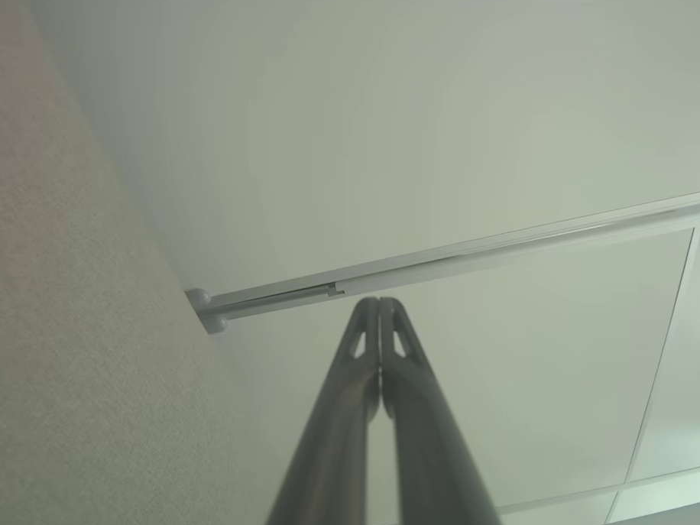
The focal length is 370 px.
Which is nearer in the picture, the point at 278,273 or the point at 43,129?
the point at 43,129

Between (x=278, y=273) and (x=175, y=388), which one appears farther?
(x=278, y=273)

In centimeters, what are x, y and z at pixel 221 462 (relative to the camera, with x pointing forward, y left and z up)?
(40.7, 13.8, -21.7)

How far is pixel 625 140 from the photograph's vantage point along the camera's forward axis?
2.025ft

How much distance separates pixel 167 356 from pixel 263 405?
61.7cm

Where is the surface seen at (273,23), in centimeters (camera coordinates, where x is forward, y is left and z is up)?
(54.2, 10.4, 33.3)

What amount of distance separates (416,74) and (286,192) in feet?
0.93

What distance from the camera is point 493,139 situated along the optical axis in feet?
2.03

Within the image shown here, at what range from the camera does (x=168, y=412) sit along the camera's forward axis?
0.34 m

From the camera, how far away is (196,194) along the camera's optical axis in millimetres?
665

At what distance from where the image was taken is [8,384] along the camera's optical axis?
0.21 meters

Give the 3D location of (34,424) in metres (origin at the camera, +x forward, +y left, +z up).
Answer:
(0.221, 0.182, -0.093)

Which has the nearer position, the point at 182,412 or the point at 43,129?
the point at 43,129

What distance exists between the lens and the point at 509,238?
0.71m

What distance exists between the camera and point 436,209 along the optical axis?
0.68 m

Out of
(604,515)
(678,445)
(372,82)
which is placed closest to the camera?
(372,82)

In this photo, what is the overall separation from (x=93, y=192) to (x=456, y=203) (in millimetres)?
536

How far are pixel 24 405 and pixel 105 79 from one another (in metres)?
0.53

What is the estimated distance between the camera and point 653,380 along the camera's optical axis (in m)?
0.89

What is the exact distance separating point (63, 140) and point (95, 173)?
0.110ft

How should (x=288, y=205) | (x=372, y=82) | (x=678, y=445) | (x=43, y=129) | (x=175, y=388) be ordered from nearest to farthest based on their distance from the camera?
(x=43, y=129)
(x=175, y=388)
(x=372, y=82)
(x=288, y=205)
(x=678, y=445)

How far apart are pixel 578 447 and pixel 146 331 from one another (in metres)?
1.20

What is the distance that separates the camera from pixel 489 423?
967mm
